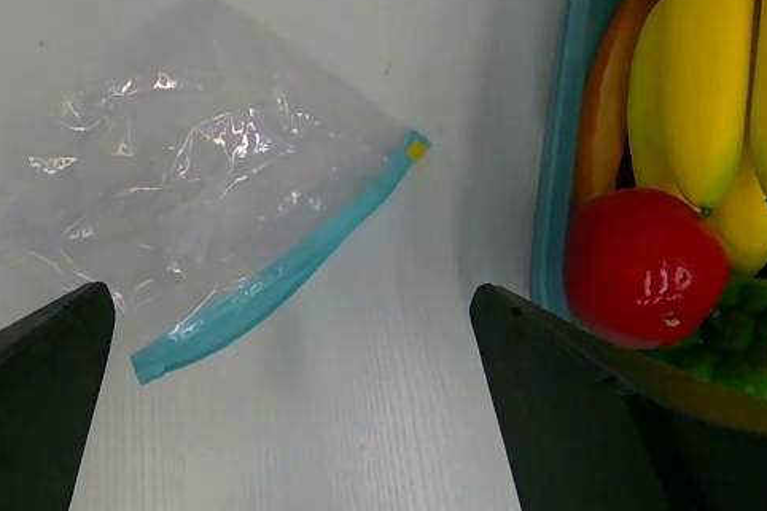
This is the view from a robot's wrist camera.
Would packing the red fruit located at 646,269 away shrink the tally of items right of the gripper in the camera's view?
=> yes
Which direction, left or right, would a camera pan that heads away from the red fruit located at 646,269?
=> left
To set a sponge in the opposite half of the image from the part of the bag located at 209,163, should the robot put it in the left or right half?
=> right
